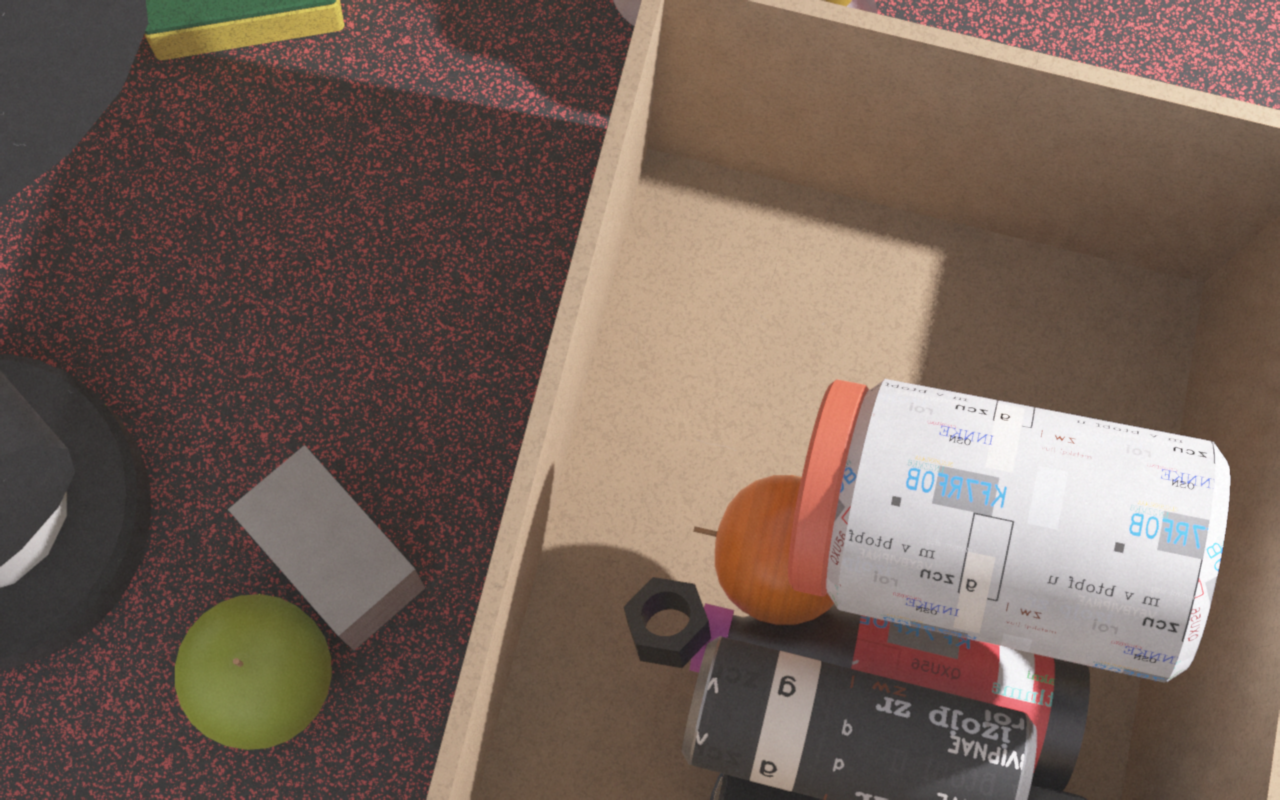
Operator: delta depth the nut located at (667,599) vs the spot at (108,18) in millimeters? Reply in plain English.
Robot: The nut located at (667,599) sits 289 millimetres further back.
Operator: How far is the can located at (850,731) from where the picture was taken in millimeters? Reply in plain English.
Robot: 648 millimetres or so.
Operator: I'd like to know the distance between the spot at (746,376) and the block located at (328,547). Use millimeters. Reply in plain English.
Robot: Around 218 millimetres, point to point.
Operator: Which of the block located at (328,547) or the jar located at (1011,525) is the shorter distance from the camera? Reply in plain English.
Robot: The closer one is the jar.
